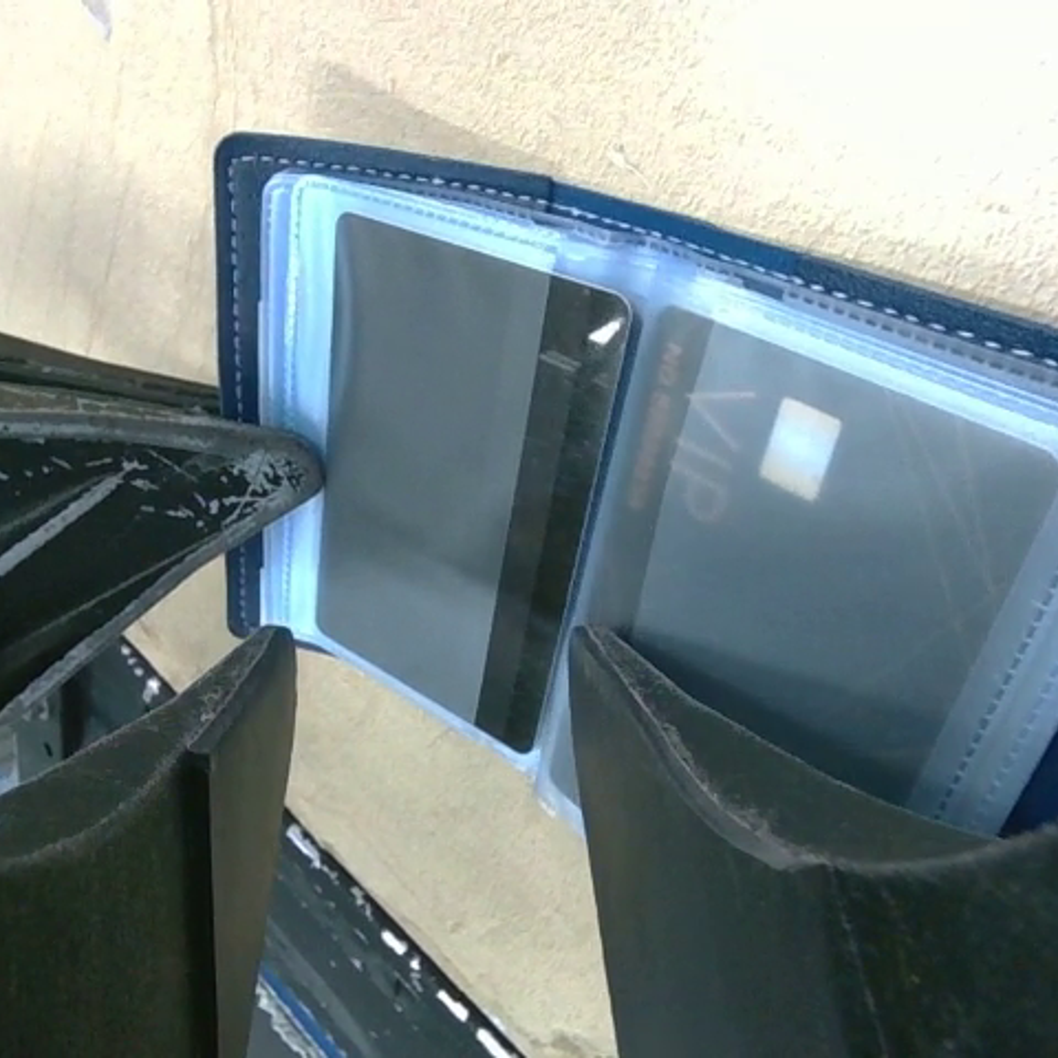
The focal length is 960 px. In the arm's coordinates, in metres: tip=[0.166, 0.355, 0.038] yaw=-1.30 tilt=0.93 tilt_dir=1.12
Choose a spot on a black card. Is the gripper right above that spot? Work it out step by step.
Black card: at (479, 342)
Where the gripper would land: (511, 608)
Error right in the picture ≈ -0.004 m
Error up in the picture ≈ 0.044 m
Picture right, in the arm's axes = (cos(yaw), sin(yaw)) = (cos(-1.30), sin(-1.30)) = (0.267, -0.964)
Picture up, in the arm's axes = (-sin(yaw), cos(yaw)) = (0.964, 0.267)
Move = error right × picture right + error up × picture up = -0.004 × (0.267, -0.964) + 0.044 × (0.964, 0.267) = (0.041, 0.016) m
Target = tip + move = (0.166, 0.355) + (0.041, 0.016) = (0.207, 0.371) m
Length of the move = √(0.041² + 0.016²) = 0.044 m
Lined up (within 0.02 m)? 0.044 ≥ 0.02, so no
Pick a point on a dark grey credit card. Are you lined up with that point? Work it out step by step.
Dark grey credit card: at (829, 512)
Where the gripper would land: (511, 608)
Error right in the picture ≈ 0.051 m
Error up in the picture ≈ 0.028 m
Picture right, in the arm's axes = (cos(yaw), sin(yaw)) = (cos(-1.30), sin(-1.30)) = (0.267, -0.964)
Picture up, in the arm's axes = (-sin(yaw), cos(yaw)) = (0.964, 0.267)
Move = error right × picture right + error up × picture up = 0.051 × (0.267, -0.964) + 0.028 × (0.964, 0.267) = (0.041, -0.042) m
Target = tip + move = (0.166, 0.355) + (0.041, -0.042) = (0.207, 0.313) m
Length of the move = √(0.041² + (-0.042)²) = 0.059 m
Lined up (within 0.02 m)? 0.059 ≥ 0.02, so no
